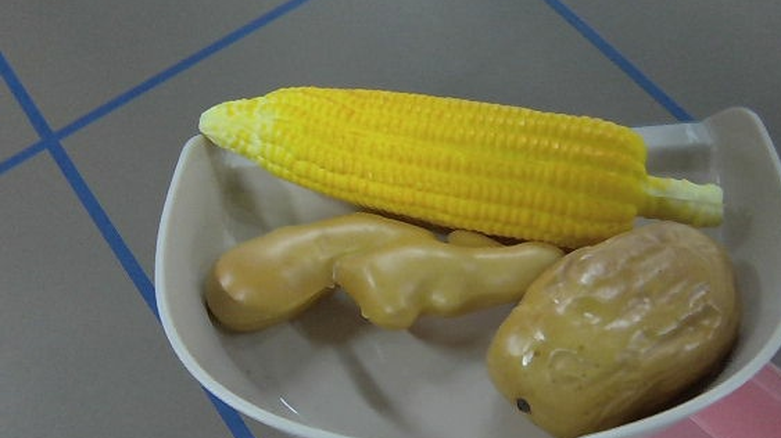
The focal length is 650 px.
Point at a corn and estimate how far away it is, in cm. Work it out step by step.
Position in the image: (497, 171)
Endpoints: (200, 129), (720, 202)
Size in pixels = √((720 - 200)² + (202 - 129)²) = 525 px
Physical size ≈ 17.9 cm
Depth = focal length × physical size / size in pixels = 650 × 17.9 / 525 = 22.2 cm
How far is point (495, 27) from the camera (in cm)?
52.0
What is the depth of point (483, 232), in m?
0.217
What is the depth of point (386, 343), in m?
0.216
